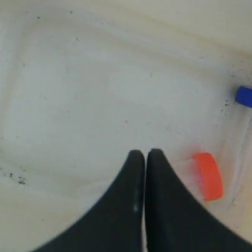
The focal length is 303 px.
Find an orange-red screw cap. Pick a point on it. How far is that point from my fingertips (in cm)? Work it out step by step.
Where the fingertips would meet: at (147, 171), depth ≈ 12.0 cm
Orange-red screw cap: at (205, 176), depth ≈ 24.3 cm
Ahead = object depth - fingertip depth = 24.3 - 12.0 = 12.3 cm
Right of the fingertips ≈ 4.6 cm
Down from the fingertips ≈ 3.7 cm
Distance = √(ahead² + right² + down²) = √(12.3² + 4.6² + 3.7²) = 13.6 cm
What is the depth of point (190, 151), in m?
0.246
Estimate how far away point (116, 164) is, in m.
0.239
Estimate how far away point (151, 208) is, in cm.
9.2
